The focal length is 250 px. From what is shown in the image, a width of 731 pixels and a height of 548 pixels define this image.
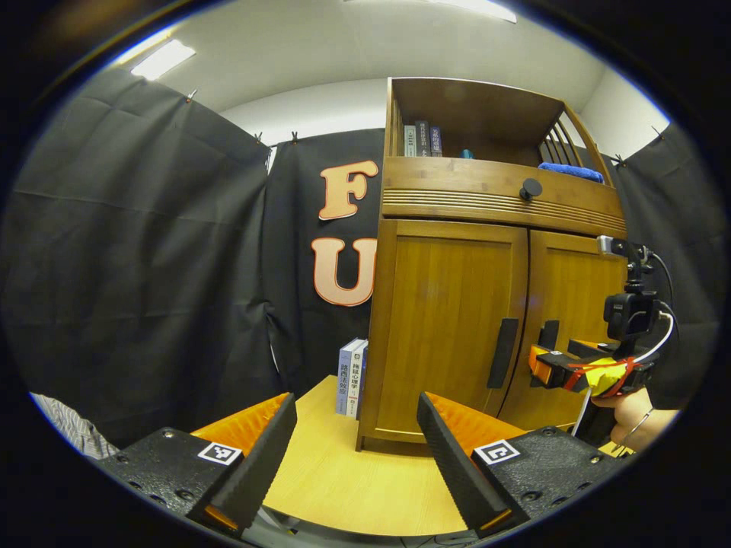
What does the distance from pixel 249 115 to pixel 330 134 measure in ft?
2.462

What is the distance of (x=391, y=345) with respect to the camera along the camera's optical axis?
428 mm

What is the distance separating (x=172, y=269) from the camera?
2.066ft

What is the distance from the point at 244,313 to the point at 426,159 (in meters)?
0.971

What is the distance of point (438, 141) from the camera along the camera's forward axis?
61.8cm

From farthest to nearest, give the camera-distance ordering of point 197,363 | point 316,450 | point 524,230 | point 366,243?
point 366,243 > point 197,363 > point 316,450 > point 524,230

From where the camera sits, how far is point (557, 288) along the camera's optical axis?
348mm

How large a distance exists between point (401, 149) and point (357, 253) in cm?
54.0

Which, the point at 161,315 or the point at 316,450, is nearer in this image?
the point at 316,450

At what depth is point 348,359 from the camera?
0.656m

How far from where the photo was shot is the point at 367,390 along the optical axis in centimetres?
43.4

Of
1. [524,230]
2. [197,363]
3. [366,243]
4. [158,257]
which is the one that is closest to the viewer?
[524,230]

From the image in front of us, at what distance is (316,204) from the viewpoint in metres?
1.113

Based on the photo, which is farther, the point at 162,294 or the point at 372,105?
the point at 372,105

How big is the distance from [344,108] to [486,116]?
35.64 inches

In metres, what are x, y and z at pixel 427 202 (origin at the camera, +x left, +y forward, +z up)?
(-0.117, 0.429, 0.153)

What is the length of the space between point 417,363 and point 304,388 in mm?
964

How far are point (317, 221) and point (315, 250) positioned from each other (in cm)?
16.2

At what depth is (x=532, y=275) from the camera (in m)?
0.366

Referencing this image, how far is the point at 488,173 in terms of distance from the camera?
403 mm

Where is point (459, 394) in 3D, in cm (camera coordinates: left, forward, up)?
(-18.5, 39.6, -26.5)

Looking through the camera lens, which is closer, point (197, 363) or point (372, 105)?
point (197, 363)

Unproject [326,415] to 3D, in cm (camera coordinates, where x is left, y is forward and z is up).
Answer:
(12.0, 63.9, -50.3)
